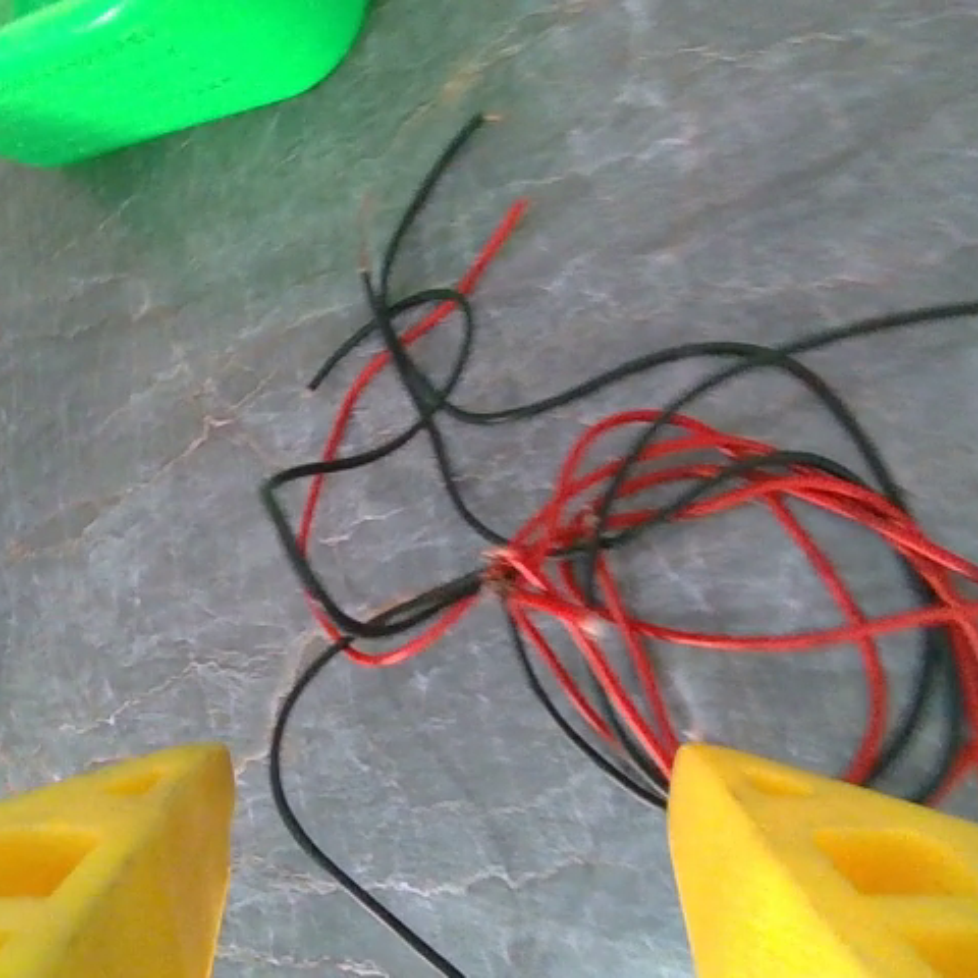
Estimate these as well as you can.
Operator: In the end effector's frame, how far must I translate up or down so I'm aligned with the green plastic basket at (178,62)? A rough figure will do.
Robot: The gripper should go 8 cm up.
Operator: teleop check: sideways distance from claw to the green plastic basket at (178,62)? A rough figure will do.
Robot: Approximately 9 cm to the left.
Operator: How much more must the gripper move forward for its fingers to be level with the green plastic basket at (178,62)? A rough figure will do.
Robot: That'd be 23 cm.
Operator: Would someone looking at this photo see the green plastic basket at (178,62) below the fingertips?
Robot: No.
